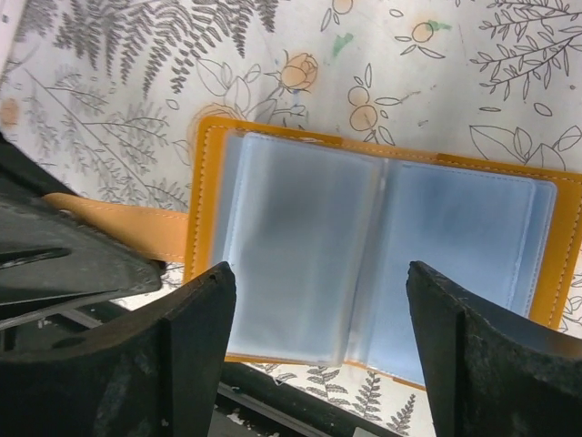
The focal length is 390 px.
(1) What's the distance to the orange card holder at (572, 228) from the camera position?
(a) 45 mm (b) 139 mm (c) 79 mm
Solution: b
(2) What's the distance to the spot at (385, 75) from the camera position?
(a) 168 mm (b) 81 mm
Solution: a
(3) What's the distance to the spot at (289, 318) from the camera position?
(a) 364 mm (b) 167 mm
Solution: b
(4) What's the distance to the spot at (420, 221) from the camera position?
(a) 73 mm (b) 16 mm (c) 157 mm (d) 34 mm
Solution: c
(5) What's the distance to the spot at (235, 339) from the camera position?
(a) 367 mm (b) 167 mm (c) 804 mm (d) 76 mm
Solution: b
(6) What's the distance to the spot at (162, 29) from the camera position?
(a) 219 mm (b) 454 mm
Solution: a
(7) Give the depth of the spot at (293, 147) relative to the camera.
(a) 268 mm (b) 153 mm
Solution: b
